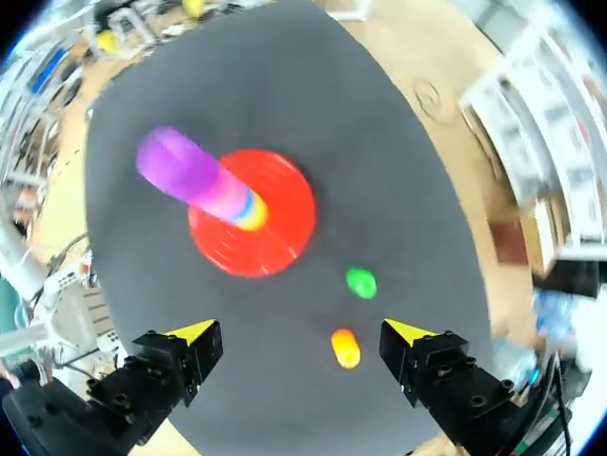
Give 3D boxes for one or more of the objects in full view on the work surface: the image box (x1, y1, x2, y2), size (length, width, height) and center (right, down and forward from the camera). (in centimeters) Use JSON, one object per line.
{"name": "green object", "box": [346, 267, 377, 299], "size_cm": [3.3, 2.5, 5.4], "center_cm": [7.0, 6.7, 27.0]}
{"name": "orange object", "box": [331, 329, 361, 369], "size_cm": [3.6, 2.9, 5.7], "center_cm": [5.3, 15.7, 26.1]}

